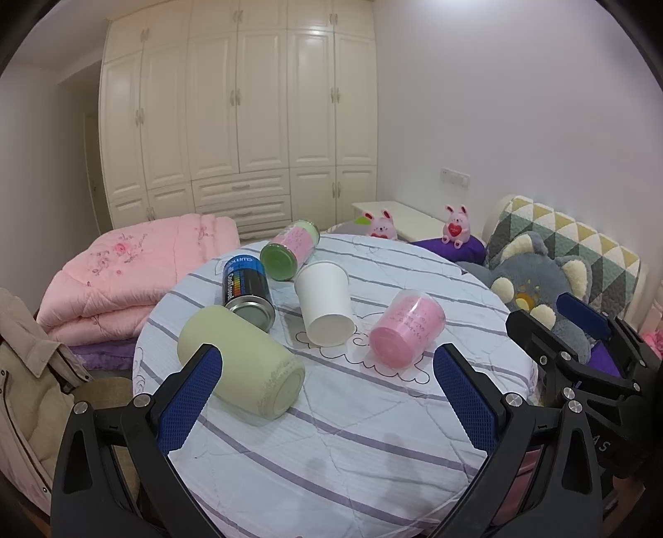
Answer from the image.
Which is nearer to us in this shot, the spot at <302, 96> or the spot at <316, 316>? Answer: It looks like the spot at <316, 316> is nearer.
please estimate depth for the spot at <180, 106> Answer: It's roughly 136.9 centimeters from the lens.
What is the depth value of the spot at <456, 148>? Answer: I'd estimate 119.7 centimeters.
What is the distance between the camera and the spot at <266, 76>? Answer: Around 147.6 centimeters.
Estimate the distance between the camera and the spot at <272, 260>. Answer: 39.6 centimeters or so.
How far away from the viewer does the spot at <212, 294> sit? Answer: The camera is 37.0 centimeters from the spot at <212, 294>.
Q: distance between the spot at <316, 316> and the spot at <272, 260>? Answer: Somewhere around 17.1 centimeters.
